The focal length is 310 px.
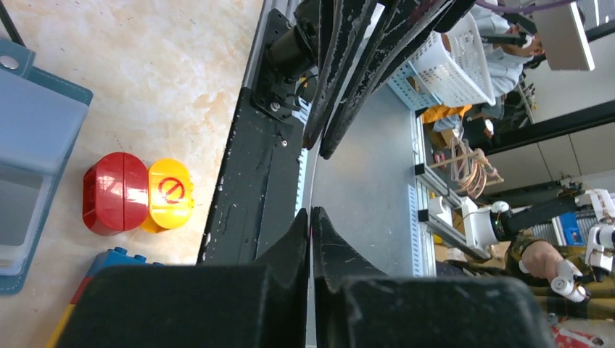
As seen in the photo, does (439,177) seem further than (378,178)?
Yes

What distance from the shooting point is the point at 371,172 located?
24.66 inches

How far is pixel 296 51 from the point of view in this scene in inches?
16.82

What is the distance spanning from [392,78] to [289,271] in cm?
78.3

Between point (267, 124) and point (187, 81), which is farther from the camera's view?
point (267, 124)

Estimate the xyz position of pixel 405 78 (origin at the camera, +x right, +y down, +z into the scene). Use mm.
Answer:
(231, -237, 777)

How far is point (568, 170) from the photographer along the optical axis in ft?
13.072

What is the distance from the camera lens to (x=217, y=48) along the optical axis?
405 millimetres

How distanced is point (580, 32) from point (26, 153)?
1059 mm

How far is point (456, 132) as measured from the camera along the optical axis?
3.211 meters

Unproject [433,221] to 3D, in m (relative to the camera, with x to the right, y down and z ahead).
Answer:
(0.284, 0.112, 0.735)

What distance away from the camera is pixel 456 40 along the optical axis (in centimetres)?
92.4

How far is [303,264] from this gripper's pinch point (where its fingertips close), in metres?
0.066

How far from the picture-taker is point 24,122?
209 millimetres

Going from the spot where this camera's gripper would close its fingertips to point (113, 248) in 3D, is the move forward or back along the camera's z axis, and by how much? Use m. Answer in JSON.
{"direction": "forward", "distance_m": 0.109}

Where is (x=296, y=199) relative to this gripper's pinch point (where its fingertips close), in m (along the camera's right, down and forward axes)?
(-0.022, 0.015, 0.289)

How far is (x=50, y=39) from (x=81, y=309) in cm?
33.0

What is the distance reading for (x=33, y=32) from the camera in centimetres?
25.4

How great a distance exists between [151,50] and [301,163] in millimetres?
235

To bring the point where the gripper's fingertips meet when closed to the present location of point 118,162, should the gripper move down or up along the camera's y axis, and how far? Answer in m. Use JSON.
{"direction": "up", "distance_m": 0.029}

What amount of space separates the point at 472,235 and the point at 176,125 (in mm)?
852

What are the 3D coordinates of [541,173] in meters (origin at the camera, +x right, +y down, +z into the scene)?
(3.050, -0.006, 4.134)

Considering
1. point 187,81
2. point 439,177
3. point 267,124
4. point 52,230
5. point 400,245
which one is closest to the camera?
point 52,230

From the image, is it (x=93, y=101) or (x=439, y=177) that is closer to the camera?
(x=93, y=101)

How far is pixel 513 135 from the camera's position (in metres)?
4.158

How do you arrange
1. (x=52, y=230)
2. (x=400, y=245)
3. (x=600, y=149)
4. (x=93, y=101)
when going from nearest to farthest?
(x=52, y=230), (x=93, y=101), (x=400, y=245), (x=600, y=149)

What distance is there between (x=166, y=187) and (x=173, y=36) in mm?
191
